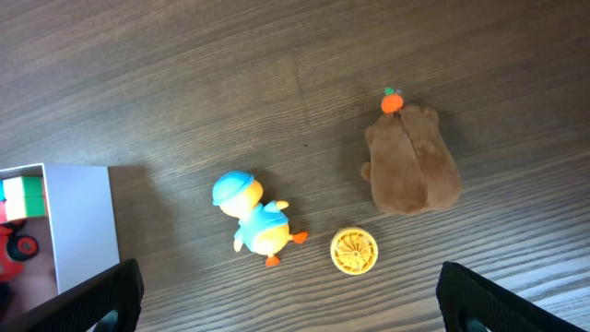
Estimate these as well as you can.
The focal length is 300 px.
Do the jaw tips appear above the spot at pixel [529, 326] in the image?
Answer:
yes
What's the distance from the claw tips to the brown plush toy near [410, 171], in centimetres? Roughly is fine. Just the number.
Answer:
20
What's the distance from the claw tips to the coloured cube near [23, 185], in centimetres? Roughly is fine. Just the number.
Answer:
40
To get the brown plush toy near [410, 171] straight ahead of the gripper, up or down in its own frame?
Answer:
down
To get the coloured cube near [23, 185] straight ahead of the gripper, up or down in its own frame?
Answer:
down
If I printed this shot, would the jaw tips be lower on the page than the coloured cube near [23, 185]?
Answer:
yes
